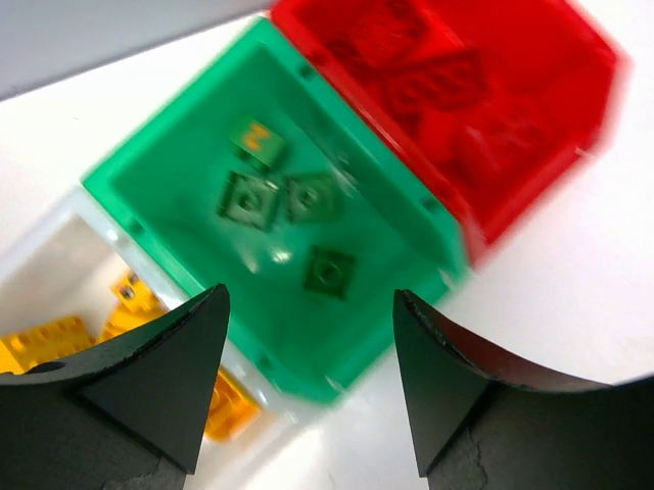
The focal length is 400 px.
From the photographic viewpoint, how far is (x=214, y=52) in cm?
27.3

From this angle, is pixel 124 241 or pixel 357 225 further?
pixel 357 225

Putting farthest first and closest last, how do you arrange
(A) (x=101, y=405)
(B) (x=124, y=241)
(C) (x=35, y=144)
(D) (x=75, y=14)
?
(C) (x=35, y=144) > (D) (x=75, y=14) > (B) (x=124, y=241) > (A) (x=101, y=405)

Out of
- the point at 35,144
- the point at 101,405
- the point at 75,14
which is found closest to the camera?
the point at 101,405

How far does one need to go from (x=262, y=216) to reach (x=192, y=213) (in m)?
0.045

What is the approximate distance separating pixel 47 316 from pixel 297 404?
0.183m

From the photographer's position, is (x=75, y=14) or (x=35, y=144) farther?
(x=35, y=144)

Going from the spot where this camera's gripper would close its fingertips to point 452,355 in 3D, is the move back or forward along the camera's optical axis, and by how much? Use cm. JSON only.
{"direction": "back", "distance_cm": 6.5}

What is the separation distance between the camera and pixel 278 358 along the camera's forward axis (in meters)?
0.198

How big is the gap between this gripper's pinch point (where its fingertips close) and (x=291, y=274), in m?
0.121

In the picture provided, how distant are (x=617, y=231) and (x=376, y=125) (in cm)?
21.3

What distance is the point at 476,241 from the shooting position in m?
0.224

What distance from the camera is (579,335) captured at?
289mm

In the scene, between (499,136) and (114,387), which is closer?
(114,387)

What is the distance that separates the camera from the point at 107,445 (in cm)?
6.9

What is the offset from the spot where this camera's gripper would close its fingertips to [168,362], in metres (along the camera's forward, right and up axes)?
(-0.056, -0.031, -0.009)

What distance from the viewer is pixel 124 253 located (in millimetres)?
198

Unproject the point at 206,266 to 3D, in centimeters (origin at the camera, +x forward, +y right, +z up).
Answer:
(21.9, -6.5, -1.1)

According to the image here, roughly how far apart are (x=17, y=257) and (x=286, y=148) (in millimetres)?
163

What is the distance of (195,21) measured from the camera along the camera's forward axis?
0.872 feet

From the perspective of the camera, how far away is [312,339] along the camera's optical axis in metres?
0.266

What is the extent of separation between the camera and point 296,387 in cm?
20.2

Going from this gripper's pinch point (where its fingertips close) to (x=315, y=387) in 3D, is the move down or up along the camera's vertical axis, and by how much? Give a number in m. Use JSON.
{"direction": "down", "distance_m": 0.057}

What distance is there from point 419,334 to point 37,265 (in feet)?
0.696

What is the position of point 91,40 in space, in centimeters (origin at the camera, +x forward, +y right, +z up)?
(24.6, -14.6, 12.9)

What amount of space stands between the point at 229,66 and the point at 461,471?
7.66 inches

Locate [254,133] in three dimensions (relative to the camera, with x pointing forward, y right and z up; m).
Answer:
(0.240, -0.042, 0.069)
